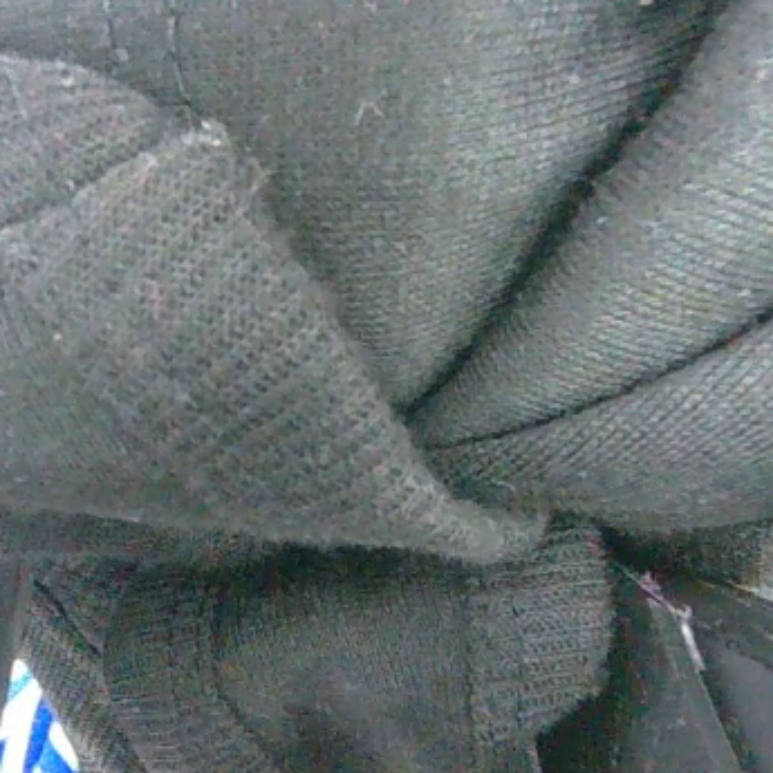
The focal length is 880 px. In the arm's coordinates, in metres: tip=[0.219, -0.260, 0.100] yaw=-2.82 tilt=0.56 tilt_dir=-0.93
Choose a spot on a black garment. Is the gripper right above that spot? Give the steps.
Black garment: pixel (310, 283)
Where the gripper would land: (264, 495)
Error right in the picture ≈ 0.016 m
Error up in the picture ≈ 0.049 m
Picture right, in the arm's axes = (cos(yaw), sin(yaw)) = (cos(-2.82), sin(-2.82)) = (-0.949, -0.316)
Picture up, in the arm's axes = (-sin(yaw), cos(yaw)) = (0.316, -0.949)
Move = error right × picture right + error up × picture up = 0.016 × (-0.949, -0.316) + 0.049 × (0.316, -0.949) = (0.000, -0.052) m
Goal = tip + move = (0.219, -0.260) + (0.000, -0.052) = (0.219, -0.312) m
Distance to move = √(0.000² + (-0.052)²) = 0.052 m
Lined up (within 0.02 m)? 0.052 ≥ 0.02, so no
